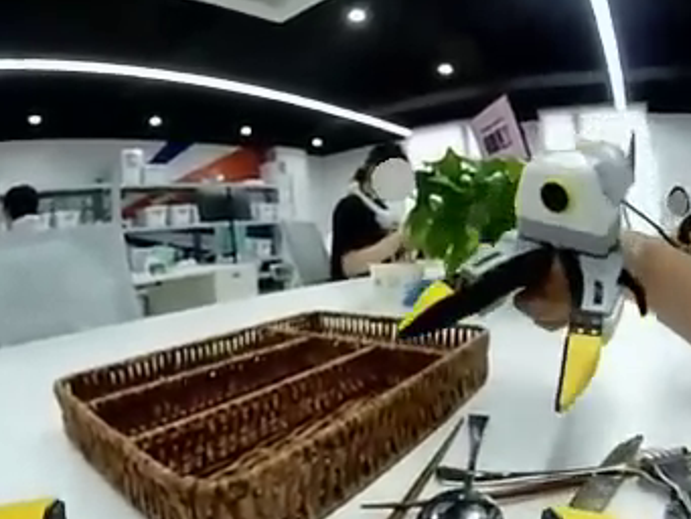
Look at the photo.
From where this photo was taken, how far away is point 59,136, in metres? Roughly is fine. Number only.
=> 3.9
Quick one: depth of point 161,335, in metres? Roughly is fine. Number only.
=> 0.7
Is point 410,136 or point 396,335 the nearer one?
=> point 396,335
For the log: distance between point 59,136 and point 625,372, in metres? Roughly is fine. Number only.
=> 5.2
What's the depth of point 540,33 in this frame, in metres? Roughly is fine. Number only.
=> 3.1
